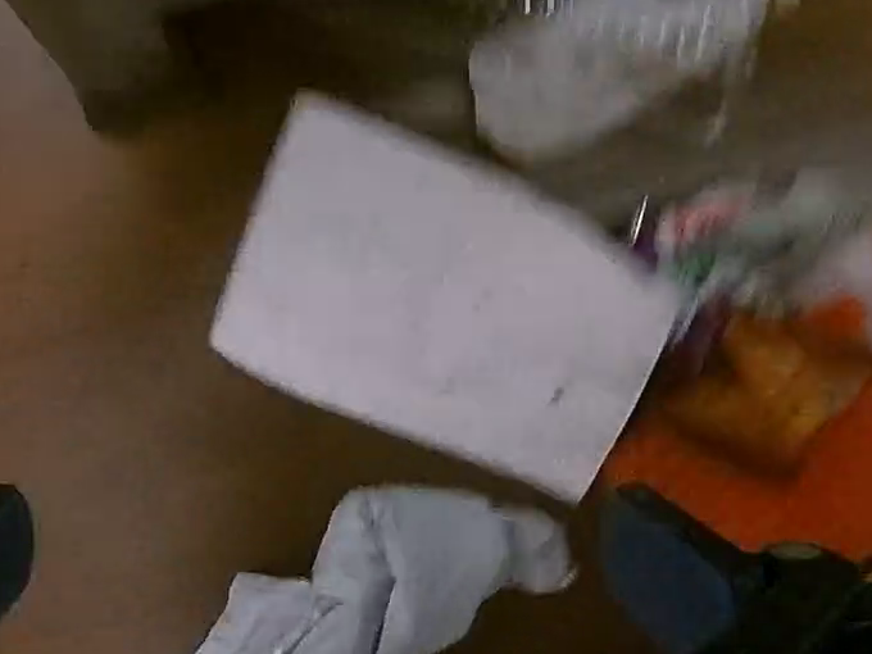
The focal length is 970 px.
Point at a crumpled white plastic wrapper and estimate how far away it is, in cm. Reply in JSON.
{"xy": [650, 17], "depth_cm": 30.5}
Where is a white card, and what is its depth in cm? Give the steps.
Position in the image: (445, 286)
Endpoints: (248, 221), (646, 385)
Span in the image = √((646 - 248)² + (385 - 221)²) = 430 px
True span ≈ 13.5 cm
Depth = focal length · true span / span in the image = 970 · 13.5 / 430 = 30.5 cm
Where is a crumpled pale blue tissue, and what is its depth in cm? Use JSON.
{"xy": [368, 620], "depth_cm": 28.2}
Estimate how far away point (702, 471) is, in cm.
28.5
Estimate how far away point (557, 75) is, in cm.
30.9
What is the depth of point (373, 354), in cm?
30.1
